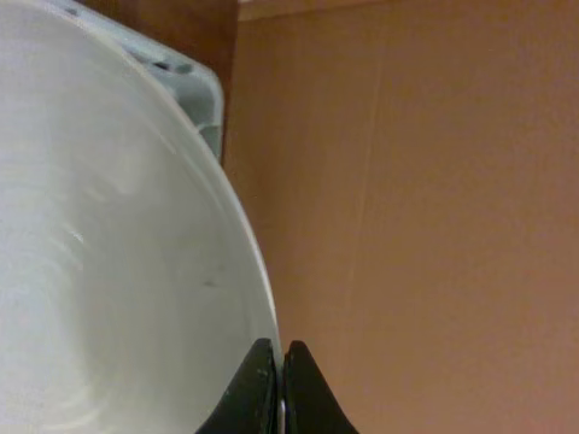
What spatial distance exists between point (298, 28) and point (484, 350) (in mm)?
395

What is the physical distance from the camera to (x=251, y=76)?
488 millimetres

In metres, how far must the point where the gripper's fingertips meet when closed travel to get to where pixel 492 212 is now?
0.33

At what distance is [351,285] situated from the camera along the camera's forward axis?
1.391 feet

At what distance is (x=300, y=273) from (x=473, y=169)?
0.21 m

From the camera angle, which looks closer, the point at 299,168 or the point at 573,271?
the point at 573,271

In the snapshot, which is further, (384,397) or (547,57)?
(384,397)

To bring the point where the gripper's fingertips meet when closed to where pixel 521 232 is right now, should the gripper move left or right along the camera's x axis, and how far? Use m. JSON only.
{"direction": "right", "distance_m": 0.210}

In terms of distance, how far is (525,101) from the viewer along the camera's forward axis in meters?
0.35

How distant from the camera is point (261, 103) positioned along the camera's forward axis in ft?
1.58

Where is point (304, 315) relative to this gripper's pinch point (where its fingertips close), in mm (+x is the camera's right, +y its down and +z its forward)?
(21, 77, 354)

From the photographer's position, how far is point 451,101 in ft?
1.25

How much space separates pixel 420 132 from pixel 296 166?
0.14 metres

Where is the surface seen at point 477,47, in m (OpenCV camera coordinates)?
(0.176, -0.159, 0.372)

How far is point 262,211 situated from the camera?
18.75 inches

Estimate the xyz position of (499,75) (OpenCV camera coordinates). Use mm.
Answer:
(192, -130, 364)

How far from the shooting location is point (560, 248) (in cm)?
34.2

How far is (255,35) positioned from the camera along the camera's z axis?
48.6 centimetres

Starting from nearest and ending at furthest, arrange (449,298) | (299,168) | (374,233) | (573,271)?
(573,271)
(449,298)
(374,233)
(299,168)

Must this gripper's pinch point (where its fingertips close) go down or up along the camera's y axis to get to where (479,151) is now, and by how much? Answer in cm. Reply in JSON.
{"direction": "up", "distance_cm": 9.6}

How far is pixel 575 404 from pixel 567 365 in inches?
1.23

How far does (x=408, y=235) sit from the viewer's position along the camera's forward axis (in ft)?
1.31

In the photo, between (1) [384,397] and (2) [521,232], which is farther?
(1) [384,397]

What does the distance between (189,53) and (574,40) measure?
0.36m

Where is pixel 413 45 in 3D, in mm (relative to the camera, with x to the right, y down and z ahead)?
(125, -174, 399)

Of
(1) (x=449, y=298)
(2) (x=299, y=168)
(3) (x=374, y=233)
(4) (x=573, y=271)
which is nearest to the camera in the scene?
(4) (x=573, y=271)

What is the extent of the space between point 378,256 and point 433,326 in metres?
0.09
